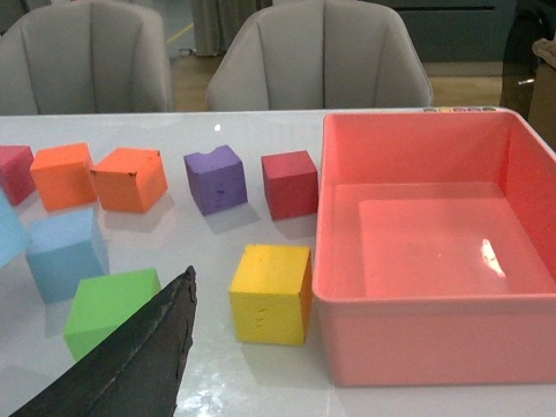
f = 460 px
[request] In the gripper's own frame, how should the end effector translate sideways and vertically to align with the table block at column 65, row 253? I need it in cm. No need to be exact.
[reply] left by 26 cm, down by 21 cm
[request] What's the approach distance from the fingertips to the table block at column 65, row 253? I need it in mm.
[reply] 262 mm
